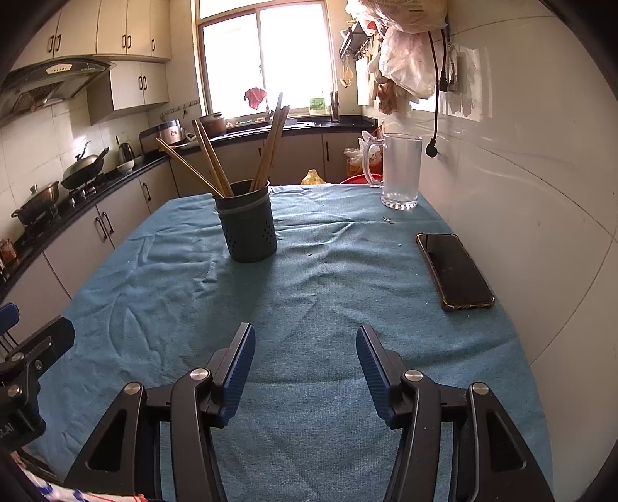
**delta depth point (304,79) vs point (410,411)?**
Approximately 148.4cm.

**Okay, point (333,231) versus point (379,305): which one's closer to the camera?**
Closer: point (379,305)

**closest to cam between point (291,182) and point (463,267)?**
Going with point (463,267).

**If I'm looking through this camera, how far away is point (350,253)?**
Point (350,253) sits about 33.9cm away.

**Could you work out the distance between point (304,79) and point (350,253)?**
Somewhere around 197.6cm.

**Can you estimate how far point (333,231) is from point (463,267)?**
About 21.6cm apart.

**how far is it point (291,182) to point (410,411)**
I'd say 157.2cm.

